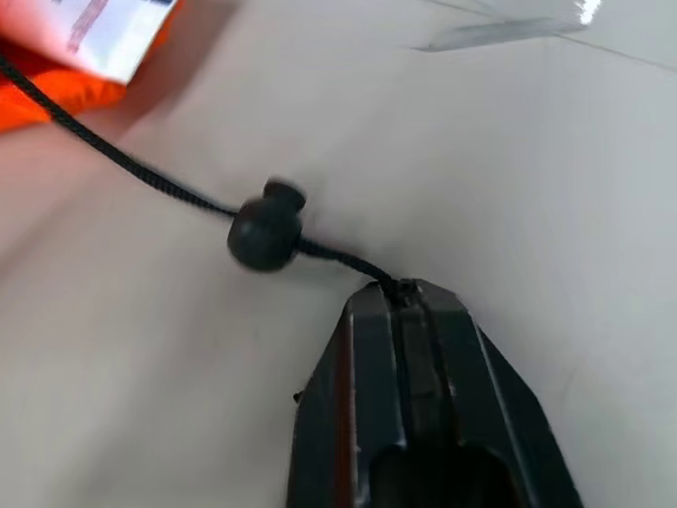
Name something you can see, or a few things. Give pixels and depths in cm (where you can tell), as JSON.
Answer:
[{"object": "thin black cord", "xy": [109, 151]}, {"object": "round black stopper bead", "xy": [265, 230], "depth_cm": 9.1}]

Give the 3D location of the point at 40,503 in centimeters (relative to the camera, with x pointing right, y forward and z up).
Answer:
(-4.7, 7.4, -4.0)

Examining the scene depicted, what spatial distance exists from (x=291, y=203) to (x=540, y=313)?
2.23 inches

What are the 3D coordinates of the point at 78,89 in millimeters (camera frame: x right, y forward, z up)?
(-65, 116, 41)

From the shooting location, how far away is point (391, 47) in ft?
0.464

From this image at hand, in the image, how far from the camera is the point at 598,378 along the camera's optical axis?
8.9 centimetres

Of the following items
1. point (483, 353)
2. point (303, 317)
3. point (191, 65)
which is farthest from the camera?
point (191, 65)

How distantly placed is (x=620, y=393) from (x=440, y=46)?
0.110 metres

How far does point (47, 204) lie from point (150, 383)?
0.049m

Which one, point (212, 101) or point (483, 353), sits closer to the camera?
point (483, 353)

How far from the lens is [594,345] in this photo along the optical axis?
0.092 meters

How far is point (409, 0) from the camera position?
0.157 m

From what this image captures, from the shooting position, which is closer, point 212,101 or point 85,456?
point 85,456

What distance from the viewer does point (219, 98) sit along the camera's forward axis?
0.408 feet

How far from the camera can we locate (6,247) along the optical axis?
0.099 metres

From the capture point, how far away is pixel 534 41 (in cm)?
14.8

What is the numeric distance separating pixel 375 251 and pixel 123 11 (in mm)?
96

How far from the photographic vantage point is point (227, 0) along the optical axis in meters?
0.149
